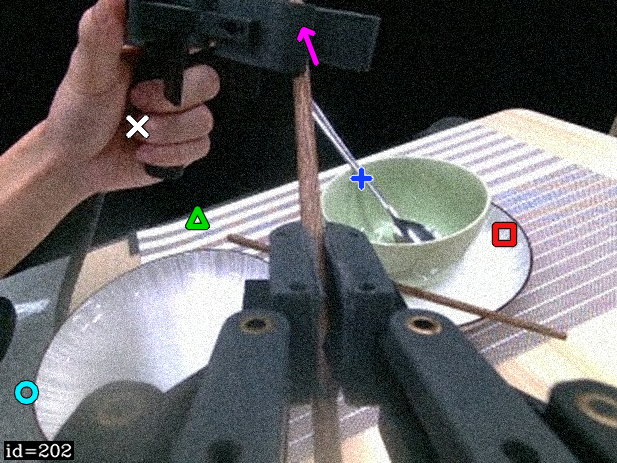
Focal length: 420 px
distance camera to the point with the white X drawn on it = 9 in
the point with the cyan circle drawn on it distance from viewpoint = 42 in
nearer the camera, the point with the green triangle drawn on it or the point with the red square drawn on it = The point with the red square drawn on it
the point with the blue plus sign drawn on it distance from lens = 14 in
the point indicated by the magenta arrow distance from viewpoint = 6 in
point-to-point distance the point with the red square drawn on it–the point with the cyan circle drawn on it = 50 in
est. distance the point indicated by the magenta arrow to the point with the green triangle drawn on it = 14 in
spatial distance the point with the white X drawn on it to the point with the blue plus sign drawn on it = 8 in
